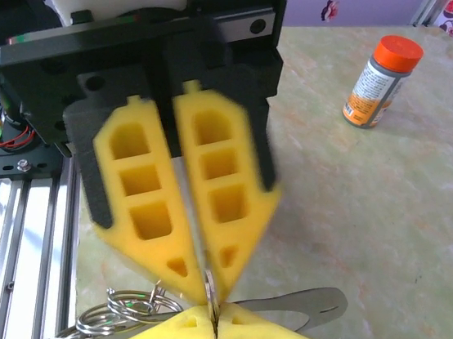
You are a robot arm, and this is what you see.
### If the wrist rolled 180 degrees so the camera is upside down, would the silver screw @ (24, 165) show up to the left or right of the orange-capped bottle @ (395, 59)?
right

### Suppose the camera were aimed squarely at the orange-capped bottle @ (395, 59). Which way, left or right, should it pan to center the silver screw @ (24, 165)?
left

### In a NumPy image array indexed as img[row, col] with row 0 at the top, is the row index of the silver screw @ (24, 165) smaller than that of the orange-capped bottle @ (395, 59)?
no

